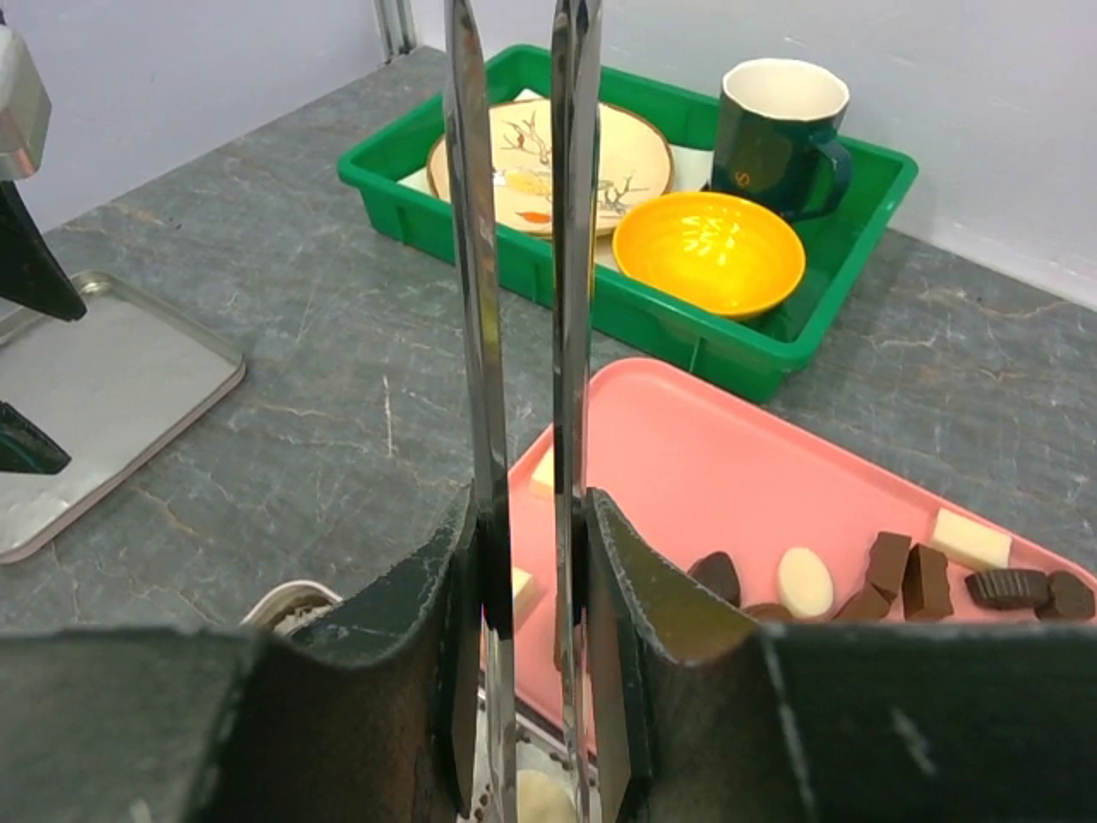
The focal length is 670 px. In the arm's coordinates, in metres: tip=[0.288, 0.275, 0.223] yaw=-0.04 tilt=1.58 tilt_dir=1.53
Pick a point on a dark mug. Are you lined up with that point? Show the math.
Dark mug: pixel (782, 107)
Going straight down, the gripper lands at: (547, 736)
Offset right in the picture ≈ 0.171 m
Offset up in the picture ≈ 0.390 m
Picture right, in the arm's axes = (cos(yaw), sin(yaw)) = (cos(-0.04), sin(-0.04)) = (0.999, -0.040)
Picture up, in the arm's axes = (-sin(yaw), cos(yaw)) = (0.040, 0.999)
Move = offset right × picture right + offset up × picture up = 0.171 × (0.999, -0.040) + 0.390 × (0.040, 0.999) = (0.186, 0.383) m
Goal = tip + move = (0.288, 0.275) + (0.186, 0.383) = (0.474, 0.658) m
Distance to move = √(0.186² + 0.383²) = 0.426 m
Lined up (within 0.02 m)? 0.426 ≥ 0.02, so no
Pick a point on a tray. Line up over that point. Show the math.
Tray: pixel (741, 359)
Going straight down, the gripper lands at: (547, 736)
Offset right in the picture ≈ 0.118 m
Offset up in the picture ≈ 0.204 m
Picture right, in the arm's axes = (cos(yaw), sin(yaw)) = (cos(-0.04), sin(-0.04)) = (0.999, -0.040)
Picture up, in the arm's axes = (-sin(yaw), cos(yaw)) = (0.040, 0.999)
Move = offset right × picture right + offset up × picture up = 0.118 × (0.999, -0.040) + 0.204 × (0.040, 0.999) = (0.126, 0.199) m
Goal = tip + move = (0.288, 0.275) + (0.126, 0.199) = (0.414, 0.474) m
Distance to move = √(0.126² + 0.199²) = 0.236 m
Lined up already (within 0.02 m)? 0.236 ≥ 0.02, so no
